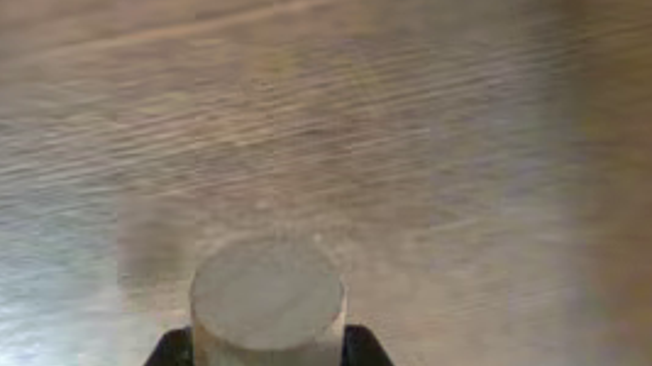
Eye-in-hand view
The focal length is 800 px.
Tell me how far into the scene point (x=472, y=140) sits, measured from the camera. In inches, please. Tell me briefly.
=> Looks like 6.2 inches.
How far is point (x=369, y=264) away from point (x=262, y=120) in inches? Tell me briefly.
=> About 1.6 inches apart.
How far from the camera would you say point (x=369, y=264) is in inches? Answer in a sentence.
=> Its depth is about 6.7 inches.
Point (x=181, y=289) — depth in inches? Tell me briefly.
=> About 6.7 inches.
